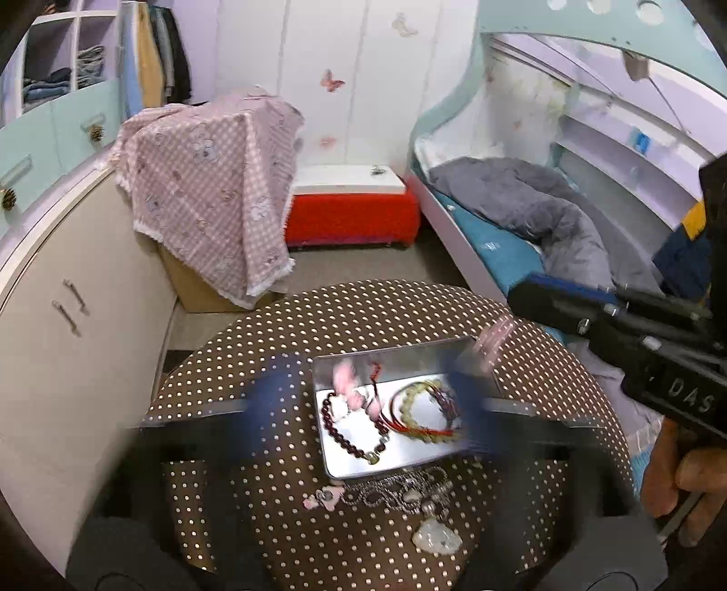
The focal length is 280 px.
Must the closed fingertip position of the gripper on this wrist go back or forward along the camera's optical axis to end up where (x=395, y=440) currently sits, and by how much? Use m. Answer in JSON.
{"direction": "forward", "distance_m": 0.089}

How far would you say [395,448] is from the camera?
0.214 metres

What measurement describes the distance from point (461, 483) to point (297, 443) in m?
0.150

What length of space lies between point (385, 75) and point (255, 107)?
2.792ft

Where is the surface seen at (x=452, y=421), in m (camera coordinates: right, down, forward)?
(0.083, 0.132, 0.234)

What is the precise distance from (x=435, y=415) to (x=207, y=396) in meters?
0.221

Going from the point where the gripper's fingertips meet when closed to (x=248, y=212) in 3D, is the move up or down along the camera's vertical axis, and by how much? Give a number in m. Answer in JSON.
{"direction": "up", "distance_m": 0.242}

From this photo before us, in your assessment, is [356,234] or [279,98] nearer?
[279,98]

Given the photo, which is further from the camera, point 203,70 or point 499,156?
point 499,156

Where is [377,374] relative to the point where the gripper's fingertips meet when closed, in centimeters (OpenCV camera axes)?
(1.2, 4.9, 11.2)

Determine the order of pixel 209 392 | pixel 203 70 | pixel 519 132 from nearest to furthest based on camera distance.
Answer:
pixel 209 392, pixel 203 70, pixel 519 132

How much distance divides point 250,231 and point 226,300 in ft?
1.420

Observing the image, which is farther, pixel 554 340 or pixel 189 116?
pixel 189 116

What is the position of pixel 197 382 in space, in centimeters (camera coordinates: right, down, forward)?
(-16.8, 10.1, 23.3)

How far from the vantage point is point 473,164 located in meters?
1.338

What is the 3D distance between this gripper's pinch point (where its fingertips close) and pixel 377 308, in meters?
0.205

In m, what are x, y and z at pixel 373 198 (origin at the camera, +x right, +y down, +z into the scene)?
(0.043, -0.406, 1.339)

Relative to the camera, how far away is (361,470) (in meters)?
0.196

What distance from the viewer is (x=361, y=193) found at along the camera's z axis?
1348 mm

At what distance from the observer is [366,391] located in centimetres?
25.0

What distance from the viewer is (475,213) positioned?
1.151 metres

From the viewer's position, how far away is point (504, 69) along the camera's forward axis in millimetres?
1194

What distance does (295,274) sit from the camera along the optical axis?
1.368m

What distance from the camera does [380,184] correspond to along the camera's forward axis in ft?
4.442

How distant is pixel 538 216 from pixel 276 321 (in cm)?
109.4

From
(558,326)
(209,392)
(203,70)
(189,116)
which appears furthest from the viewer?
(203,70)

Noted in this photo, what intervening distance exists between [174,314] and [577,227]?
5.487 feet
